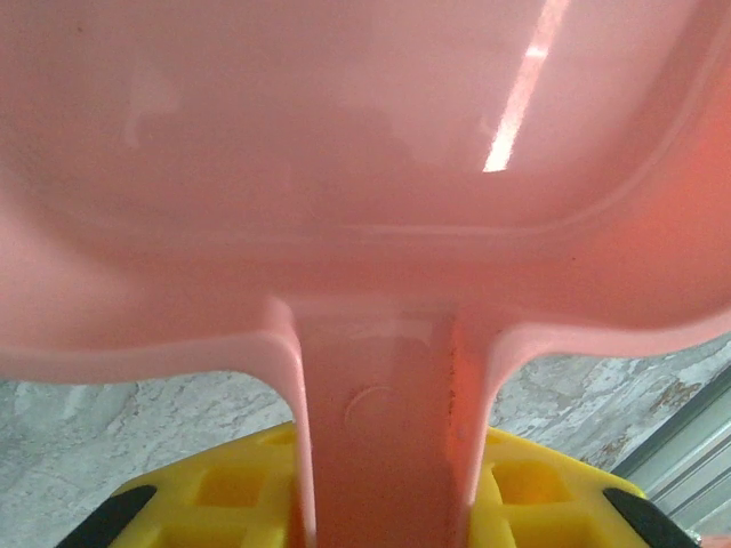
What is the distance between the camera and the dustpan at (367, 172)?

The dustpan at (367, 172) sits 3.4 inches from the camera.

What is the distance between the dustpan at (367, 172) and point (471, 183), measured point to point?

A string stretched from the dustpan at (367, 172) to point (471, 183) would measure 0.9 inches.

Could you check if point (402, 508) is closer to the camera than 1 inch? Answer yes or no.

no

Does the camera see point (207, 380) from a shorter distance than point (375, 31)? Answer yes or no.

no

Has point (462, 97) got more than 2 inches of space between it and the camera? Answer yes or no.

yes

